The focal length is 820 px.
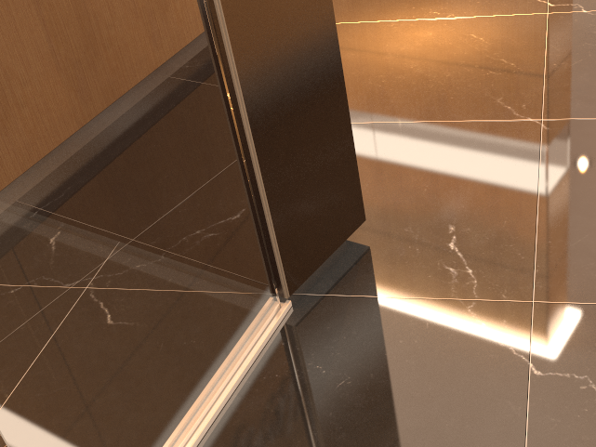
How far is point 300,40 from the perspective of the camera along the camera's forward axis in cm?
204

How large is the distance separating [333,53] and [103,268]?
899 millimetres

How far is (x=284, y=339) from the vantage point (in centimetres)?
220

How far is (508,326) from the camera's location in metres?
2.08

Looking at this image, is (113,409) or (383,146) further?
(383,146)

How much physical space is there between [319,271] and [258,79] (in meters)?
0.68

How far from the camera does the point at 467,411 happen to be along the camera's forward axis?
1.88m

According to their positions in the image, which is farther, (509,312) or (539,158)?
(539,158)

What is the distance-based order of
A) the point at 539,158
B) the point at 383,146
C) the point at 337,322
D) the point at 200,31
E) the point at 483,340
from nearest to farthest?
1. the point at 200,31
2. the point at 483,340
3. the point at 337,322
4. the point at 539,158
5. the point at 383,146

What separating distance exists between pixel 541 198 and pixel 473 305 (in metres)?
0.54

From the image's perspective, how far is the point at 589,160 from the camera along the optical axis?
2645 mm

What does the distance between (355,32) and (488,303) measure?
80.4 inches

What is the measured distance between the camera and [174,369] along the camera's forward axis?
1.85m

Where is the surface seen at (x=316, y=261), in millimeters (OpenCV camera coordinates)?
(53, 107, 2321)

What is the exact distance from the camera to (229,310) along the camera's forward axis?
2035 millimetres

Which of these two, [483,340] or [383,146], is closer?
[483,340]

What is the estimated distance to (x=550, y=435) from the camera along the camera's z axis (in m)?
1.78

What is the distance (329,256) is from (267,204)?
36 cm

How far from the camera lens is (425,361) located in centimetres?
203

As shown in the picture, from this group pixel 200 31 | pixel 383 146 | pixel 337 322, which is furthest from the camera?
pixel 383 146

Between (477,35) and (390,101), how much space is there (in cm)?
68

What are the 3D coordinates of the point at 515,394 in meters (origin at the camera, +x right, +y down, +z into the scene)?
(0.51, 0.40, 1.89)

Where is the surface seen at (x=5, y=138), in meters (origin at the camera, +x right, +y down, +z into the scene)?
(-0.46, -0.14, 1.35)
